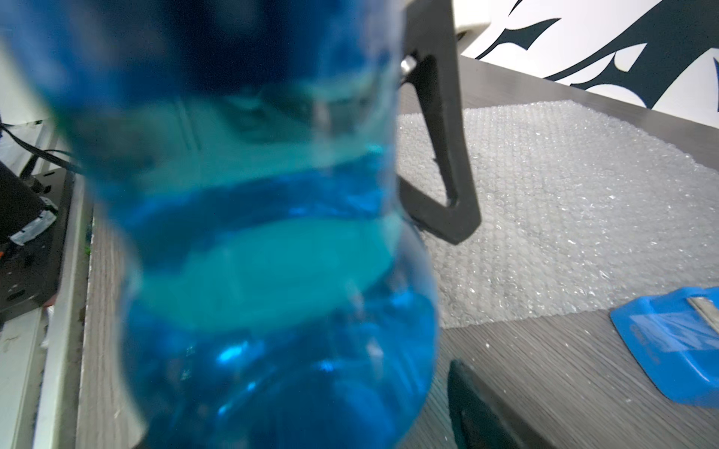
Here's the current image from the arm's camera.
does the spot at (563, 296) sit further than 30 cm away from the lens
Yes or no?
No

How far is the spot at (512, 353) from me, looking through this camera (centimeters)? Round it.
About 16 cm.

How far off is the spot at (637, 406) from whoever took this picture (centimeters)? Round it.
It's roughly 14 cm from the lens.

